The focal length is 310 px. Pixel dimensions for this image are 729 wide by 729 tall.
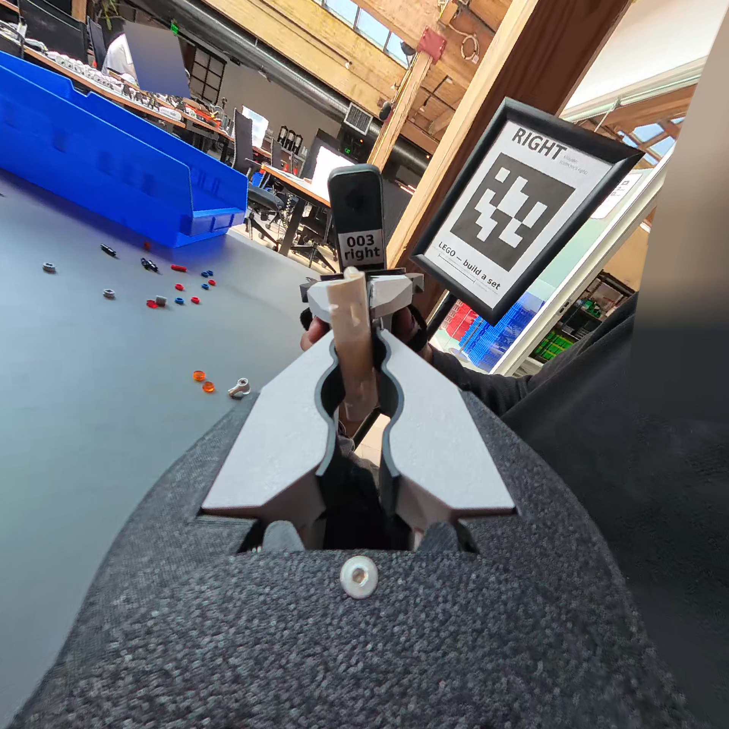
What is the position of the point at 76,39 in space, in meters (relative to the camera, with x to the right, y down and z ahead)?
(-2.473, -2.793, 2.626)

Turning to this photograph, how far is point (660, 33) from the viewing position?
2144 mm

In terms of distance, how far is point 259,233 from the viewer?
3.622m

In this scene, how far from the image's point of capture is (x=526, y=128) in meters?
0.517

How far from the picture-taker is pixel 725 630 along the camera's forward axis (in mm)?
145

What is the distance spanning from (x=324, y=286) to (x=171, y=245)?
1.088 feet

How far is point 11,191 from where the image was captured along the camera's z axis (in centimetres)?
32.1

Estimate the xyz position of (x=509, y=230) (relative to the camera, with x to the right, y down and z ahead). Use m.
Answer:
(0.261, -0.241, 0.550)

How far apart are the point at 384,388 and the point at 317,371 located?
0.94 inches

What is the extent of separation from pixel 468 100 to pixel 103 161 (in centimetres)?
72.7

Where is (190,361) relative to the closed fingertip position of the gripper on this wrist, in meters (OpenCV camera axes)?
(-0.138, 0.012, 0.090)

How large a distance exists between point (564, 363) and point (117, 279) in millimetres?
455

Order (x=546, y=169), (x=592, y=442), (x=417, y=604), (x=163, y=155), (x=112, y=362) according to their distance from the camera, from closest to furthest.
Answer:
(x=417, y=604) < (x=112, y=362) < (x=592, y=442) < (x=163, y=155) < (x=546, y=169)

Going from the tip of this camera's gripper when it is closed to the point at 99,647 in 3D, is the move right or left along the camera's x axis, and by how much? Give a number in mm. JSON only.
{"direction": "left", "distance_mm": 39}

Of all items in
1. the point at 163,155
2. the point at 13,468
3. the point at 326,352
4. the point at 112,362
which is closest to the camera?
the point at 326,352

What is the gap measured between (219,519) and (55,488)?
13.4 cm

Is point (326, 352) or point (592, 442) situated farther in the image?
point (592, 442)

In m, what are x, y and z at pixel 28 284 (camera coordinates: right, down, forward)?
(-0.250, -0.060, 0.227)

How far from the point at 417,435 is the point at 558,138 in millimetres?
634

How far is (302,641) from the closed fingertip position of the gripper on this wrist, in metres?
0.122

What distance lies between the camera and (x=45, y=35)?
8.180 feet

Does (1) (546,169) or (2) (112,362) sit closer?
(2) (112,362)

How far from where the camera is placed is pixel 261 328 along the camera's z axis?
33.8 centimetres

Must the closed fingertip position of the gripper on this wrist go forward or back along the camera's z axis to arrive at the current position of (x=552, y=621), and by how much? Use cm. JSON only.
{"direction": "back", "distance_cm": 10.8}

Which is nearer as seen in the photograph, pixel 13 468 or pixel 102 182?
pixel 13 468

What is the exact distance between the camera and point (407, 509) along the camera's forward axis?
7.2 cm

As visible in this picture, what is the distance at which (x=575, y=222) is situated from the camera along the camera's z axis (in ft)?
1.601
